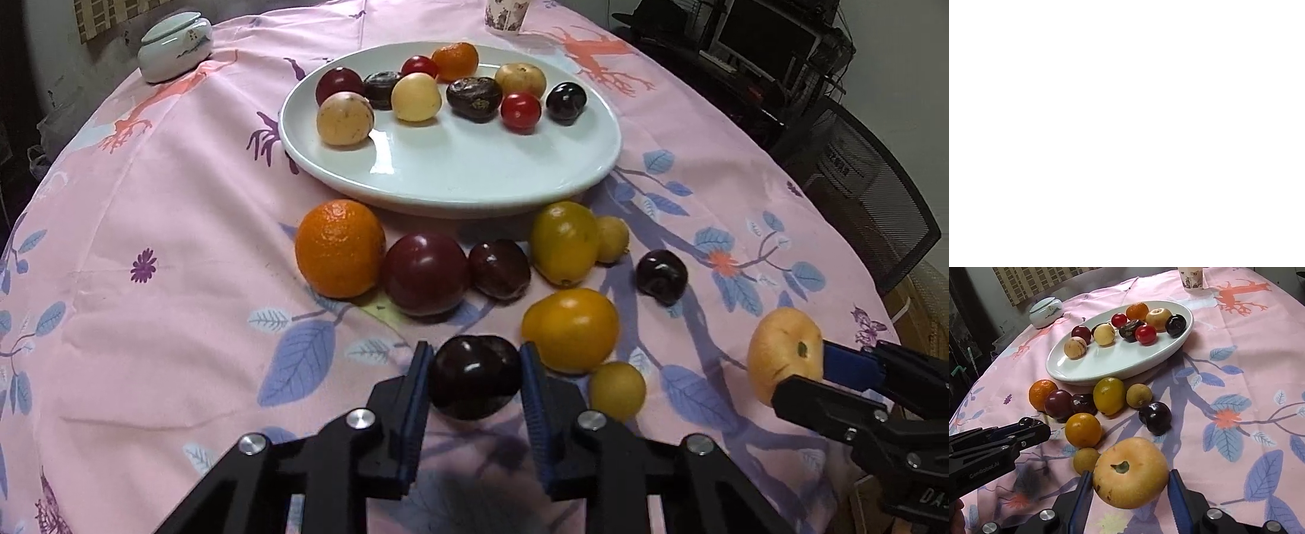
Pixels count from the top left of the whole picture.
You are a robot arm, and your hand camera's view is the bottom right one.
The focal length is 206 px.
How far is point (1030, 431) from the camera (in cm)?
18.8
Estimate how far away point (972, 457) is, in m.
0.11
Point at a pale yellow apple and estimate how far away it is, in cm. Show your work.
Pixel: (1131, 473)
Endpoints: (1097, 494), (1163, 454)
Span in pixels = sqrt((1163 - 1097)^2 + (494 - 454)^2) = 77 px
Actual span ≈ 4.4 cm
Distance from the camera = focal length * actual span / span in pixels = 206 * 4.4 / 77 = 11.8 cm
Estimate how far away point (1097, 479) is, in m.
0.12
